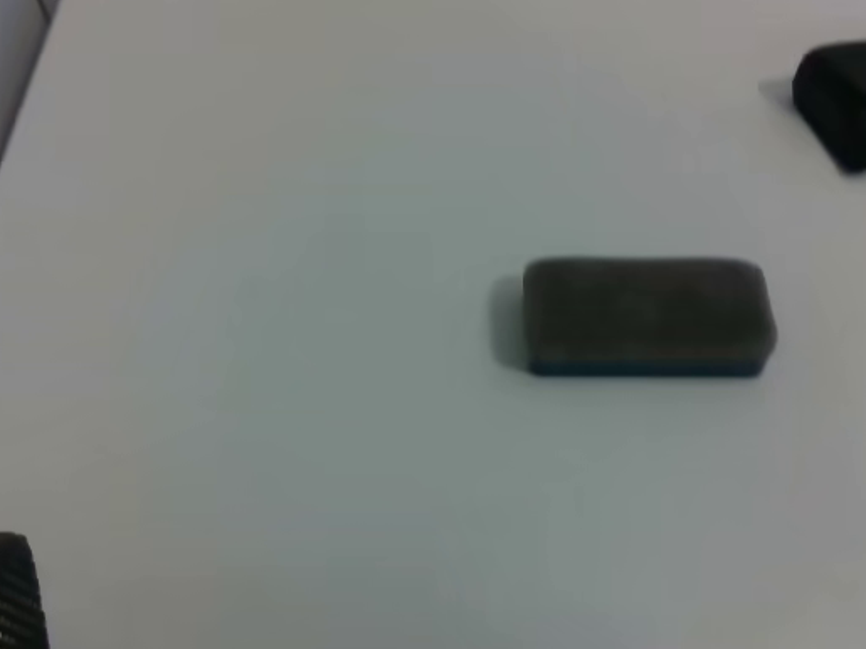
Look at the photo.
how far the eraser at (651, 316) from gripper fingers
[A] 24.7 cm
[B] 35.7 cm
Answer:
[B] 35.7 cm
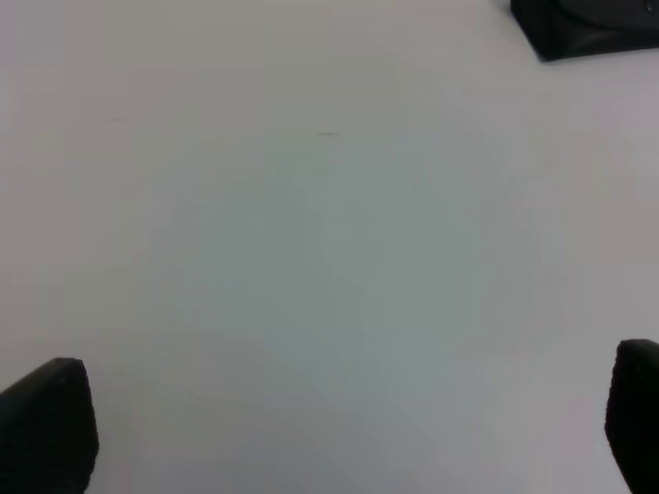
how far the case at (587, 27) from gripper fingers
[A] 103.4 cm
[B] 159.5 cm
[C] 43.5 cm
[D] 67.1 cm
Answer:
[C] 43.5 cm
